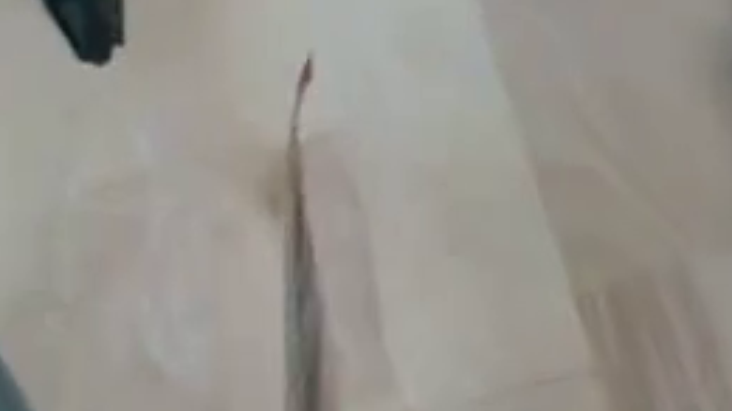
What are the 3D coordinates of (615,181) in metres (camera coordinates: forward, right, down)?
(0.250, 0.062, -0.005)

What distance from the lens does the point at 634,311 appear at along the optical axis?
23.0 centimetres

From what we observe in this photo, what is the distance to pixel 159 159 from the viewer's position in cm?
30.1

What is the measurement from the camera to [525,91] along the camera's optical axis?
0.27 metres

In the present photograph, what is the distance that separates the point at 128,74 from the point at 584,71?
156 mm

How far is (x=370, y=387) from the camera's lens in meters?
0.24

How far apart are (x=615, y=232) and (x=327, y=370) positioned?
8.0cm

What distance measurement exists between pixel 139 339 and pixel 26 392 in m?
0.04

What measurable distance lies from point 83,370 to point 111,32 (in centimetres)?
17.8

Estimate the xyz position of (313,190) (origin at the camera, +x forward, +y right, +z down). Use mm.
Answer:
(275, -17, -4)

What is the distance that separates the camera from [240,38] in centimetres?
32.0

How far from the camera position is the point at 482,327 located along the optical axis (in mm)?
237

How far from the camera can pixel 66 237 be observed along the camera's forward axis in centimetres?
29.4

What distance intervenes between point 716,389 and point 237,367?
4.63 inches

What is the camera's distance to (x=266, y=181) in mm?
282

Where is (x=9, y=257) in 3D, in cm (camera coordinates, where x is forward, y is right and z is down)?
(29.6, -12.1, 1.7)

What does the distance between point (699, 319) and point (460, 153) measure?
7.8 cm

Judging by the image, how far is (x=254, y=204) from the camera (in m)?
0.28
